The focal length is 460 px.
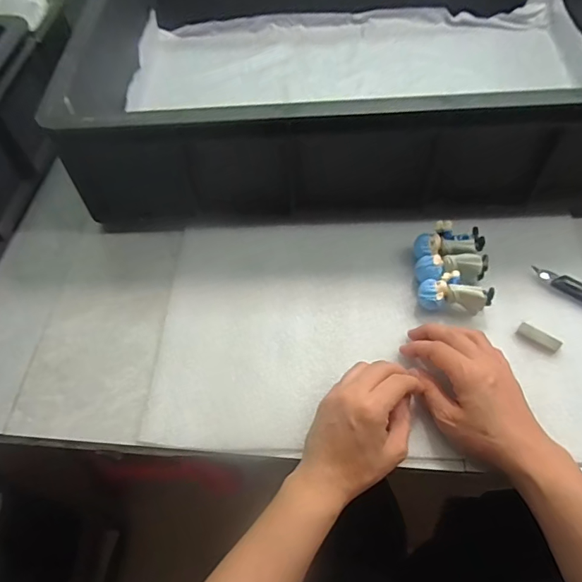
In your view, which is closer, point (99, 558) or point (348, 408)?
point (348, 408)

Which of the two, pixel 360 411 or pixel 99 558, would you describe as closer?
pixel 360 411

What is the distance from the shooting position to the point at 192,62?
70.3 cm

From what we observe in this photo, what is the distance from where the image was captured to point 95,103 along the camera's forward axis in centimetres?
51.5

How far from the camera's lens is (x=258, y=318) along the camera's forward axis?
0.441 m

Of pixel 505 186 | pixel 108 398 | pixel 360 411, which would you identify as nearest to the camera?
pixel 360 411

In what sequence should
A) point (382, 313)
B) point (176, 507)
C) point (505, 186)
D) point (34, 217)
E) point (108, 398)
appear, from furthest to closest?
point (176, 507) > point (34, 217) > point (505, 186) > point (382, 313) > point (108, 398)

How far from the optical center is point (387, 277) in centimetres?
46.6

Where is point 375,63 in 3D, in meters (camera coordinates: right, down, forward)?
(0.112, -0.293, 0.686)

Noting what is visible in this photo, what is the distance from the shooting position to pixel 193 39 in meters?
0.741

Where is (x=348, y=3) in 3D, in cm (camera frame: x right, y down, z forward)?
(8.5, -41.5, 78.4)

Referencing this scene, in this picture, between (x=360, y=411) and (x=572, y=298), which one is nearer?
(x=360, y=411)

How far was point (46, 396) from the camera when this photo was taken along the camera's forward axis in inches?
15.85

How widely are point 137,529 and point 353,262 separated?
0.856 metres

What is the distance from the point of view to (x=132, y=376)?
16.10 inches

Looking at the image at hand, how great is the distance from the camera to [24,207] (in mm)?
553

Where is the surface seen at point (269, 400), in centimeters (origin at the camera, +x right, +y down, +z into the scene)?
(-1.9, 9.9, 38.7)

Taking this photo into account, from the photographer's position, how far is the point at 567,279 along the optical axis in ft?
1.461

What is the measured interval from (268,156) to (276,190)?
3.8 centimetres

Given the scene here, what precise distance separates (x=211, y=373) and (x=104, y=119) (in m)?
0.242

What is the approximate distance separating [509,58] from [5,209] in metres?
0.650

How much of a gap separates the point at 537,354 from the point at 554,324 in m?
0.035

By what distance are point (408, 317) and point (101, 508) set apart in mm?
807
